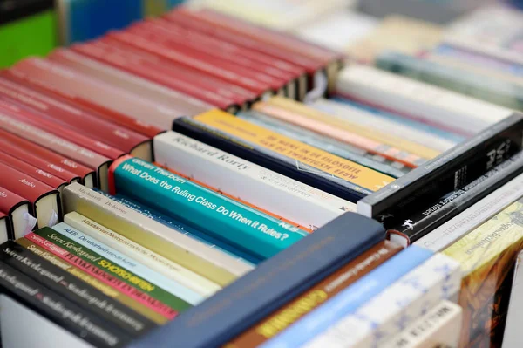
The red book near column 194, row 62 lies at roughly 1241 mm from the camera.
The camera is separated from the white book near column 247, row 180 by 997 mm.
The 3D distance between the blue book near column 180, row 227 and the teal book near column 201, row 208 comes to 26 mm.
Going straight from the black book spine near column 270, row 160 to the white book near column 247, row 180 covers 38 mm.
The book near column 282, row 154 is at a depth of 1033 mm.
The distance between the lens and the teal book near column 201, row 208 is 968 mm.
The depth of the black book spine near column 270, row 160 is 1025 mm.
Along the optical axis, the surface at column 316, row 68 is offset behind the blue book near column 180, row 227 by 249 mm.
